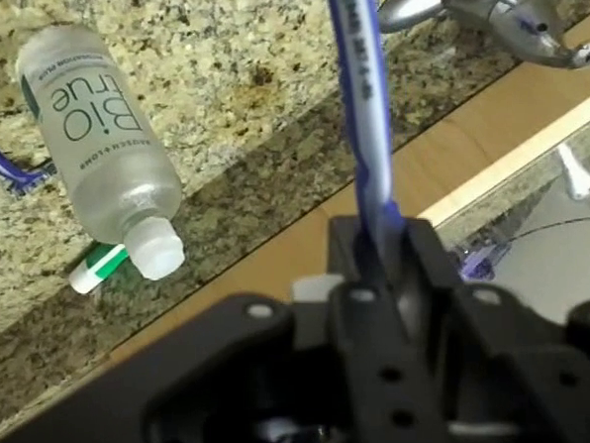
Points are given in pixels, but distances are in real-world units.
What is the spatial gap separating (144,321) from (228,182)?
0.140m

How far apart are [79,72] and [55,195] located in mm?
168

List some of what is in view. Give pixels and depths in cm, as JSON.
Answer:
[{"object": "toothbrush", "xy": [358, 39], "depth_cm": 13.2}]

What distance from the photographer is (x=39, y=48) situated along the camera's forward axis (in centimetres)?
41.1

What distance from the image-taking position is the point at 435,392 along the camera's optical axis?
0.319ft

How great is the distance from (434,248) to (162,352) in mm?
67

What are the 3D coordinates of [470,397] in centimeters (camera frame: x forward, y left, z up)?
(12.7, -3.0, -3.0)

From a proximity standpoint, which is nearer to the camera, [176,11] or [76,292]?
[176,11]

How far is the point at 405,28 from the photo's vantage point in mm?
565

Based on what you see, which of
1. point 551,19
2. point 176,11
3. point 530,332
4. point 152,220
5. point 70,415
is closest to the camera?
point 70,415

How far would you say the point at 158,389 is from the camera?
100 mm

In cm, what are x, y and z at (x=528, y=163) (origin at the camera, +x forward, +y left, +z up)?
(56.8, -17.9, 4.6)

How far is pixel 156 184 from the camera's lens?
381mm

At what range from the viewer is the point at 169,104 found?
1.743ft

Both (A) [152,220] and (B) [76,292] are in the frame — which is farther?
(B) [76,292]

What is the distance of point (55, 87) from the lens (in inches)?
15.63

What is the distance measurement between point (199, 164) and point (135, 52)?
0.522ft

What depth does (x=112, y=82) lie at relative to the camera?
1.336ft
